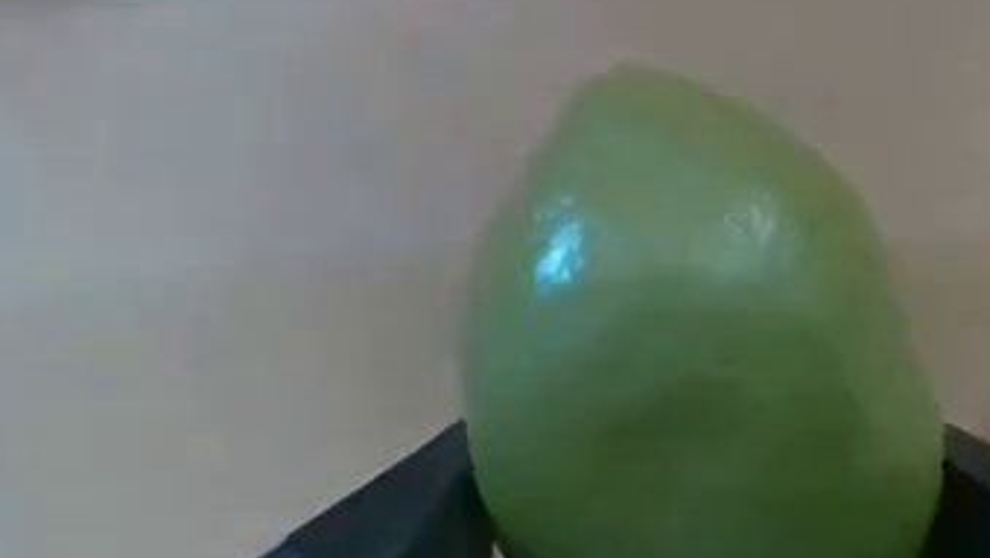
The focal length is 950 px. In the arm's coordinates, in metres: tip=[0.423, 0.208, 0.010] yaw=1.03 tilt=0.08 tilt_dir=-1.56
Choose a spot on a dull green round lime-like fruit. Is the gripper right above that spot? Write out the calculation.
Dull green round lime-like fruit: pixel (708, 436)
Spot straight below the gripper: (718, 458)
Offset right in the picture ≈ -0.002 m
Offset up in the picture ≈ 0.017 m
Picture right, in the arm's axes = (cos(yaw), sin(yaw)) = (cos(1.03), sin(1.03)) = (0.515, 0.857)
Picture up, in the arm's axes = (-sin(yaw), cos(yaw)) = (-0.857, 0.515)
Move = offset right × picture right + offset up × picture up = -0.002 × (0.515, 0.857) + 0.017 × (-0.857, 0.515) = (-0.016, 0.007) m
Target = tip + move = (0.423, 0.208) + (-0.016, 0.007) = (0.407, 0.215) m
Length of the move = √((-0.016)² + 0.007²) = 0.017 m
Lined up (within 0.02 m)? 0.017 < 0.02, so yes
